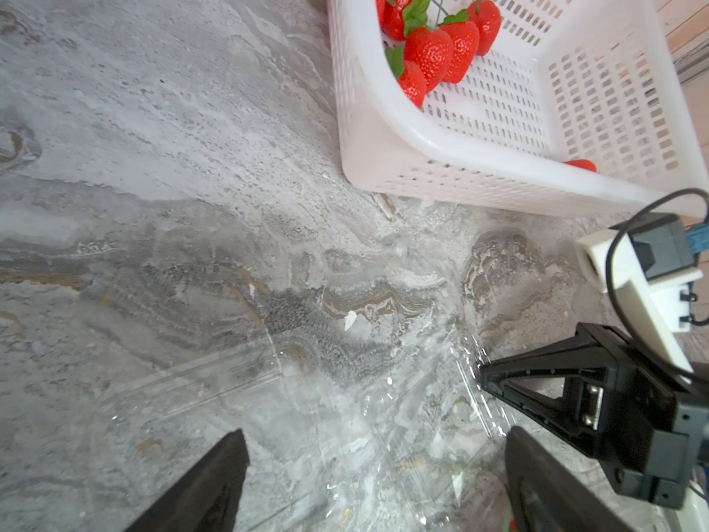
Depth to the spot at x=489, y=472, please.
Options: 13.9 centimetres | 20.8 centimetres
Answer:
20.8 centimetres
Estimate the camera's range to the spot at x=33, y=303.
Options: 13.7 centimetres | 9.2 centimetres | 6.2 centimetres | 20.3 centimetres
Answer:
13.7 centimetres
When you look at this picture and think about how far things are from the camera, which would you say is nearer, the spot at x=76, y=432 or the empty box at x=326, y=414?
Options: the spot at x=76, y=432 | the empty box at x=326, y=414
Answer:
the spot at x=76, y=432
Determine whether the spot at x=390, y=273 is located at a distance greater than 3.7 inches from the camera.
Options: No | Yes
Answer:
Yes
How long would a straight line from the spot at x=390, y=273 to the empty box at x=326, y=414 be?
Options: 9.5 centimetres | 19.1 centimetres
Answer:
9.5 centimetres
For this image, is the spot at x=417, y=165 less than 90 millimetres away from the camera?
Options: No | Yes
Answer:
No
